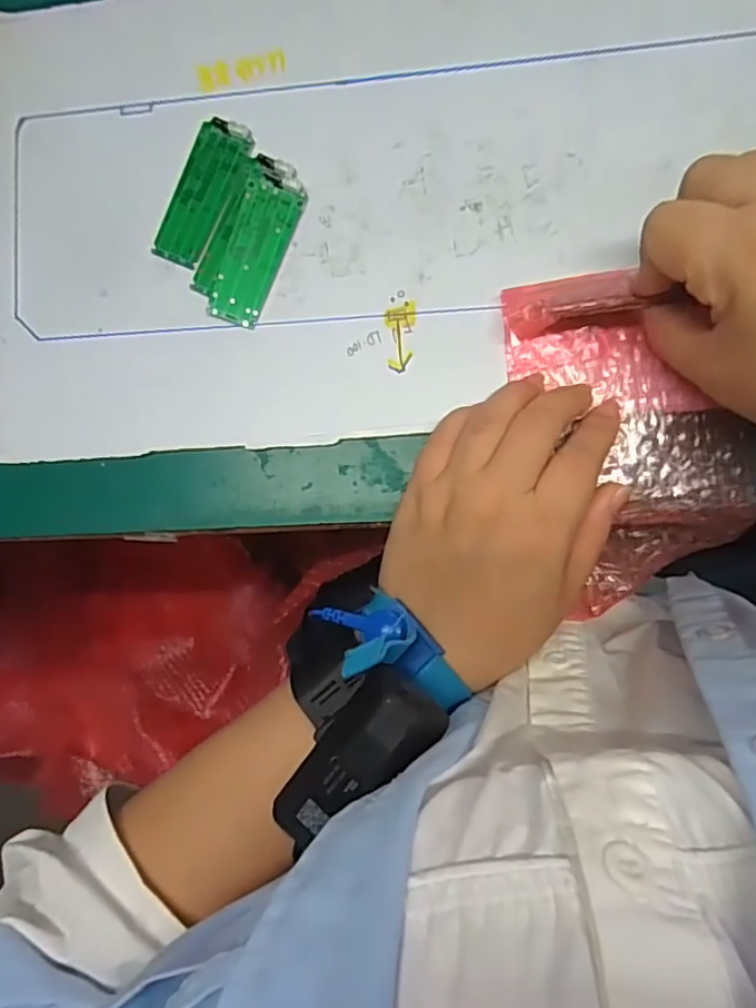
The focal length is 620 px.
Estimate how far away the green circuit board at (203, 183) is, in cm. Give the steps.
Edge pixels: (233, 122), (174, 263)
Actual size ≈ 7.5 cm
Size in pixels = √((233 - 174)² + (263 - 122)²) = 153 px
Distance = focal length · actual size / size in pixels = 620 · 7.5 / 153 = 30.4 cm
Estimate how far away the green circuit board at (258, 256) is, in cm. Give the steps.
Edge pixels: (286, 168), (231, 324)
Actual size ≈ 8.0 cm
Size in pixels = √((286 - 231)² + (324 - 168)²) = 165 px
Distance = focal length · actual size / size in pixels = 620 · 8.0 / 165 = 30.1 cm
